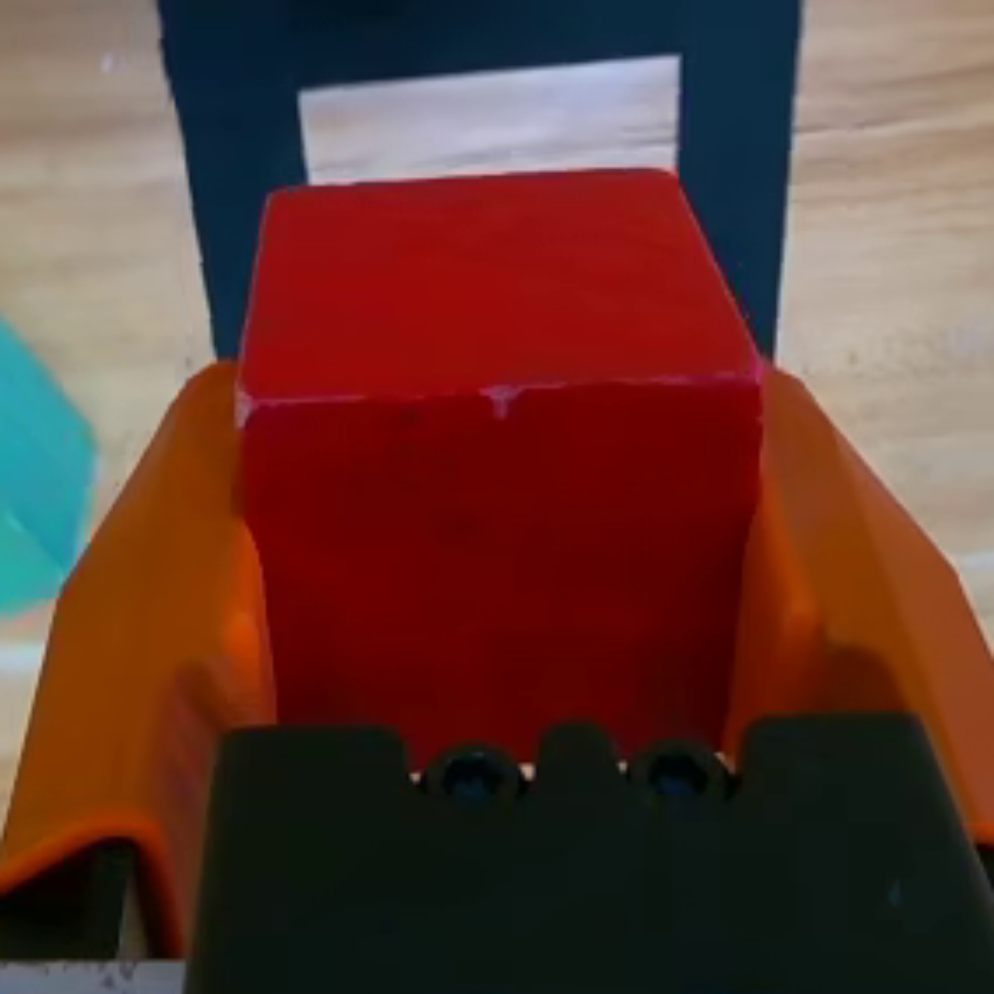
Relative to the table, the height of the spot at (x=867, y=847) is 6.5 inches.
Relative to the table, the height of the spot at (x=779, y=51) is 0.0 inches.
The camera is 8.5 inches above the table.
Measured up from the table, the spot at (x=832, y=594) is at 5.4 inches.
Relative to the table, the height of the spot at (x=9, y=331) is 0.0 inches.
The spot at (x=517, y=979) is 6.8 inches above the table.
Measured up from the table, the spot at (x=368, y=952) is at 6.7 inches.
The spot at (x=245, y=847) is 6.4 inches above the table.
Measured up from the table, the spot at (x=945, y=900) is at 6.7 inches.
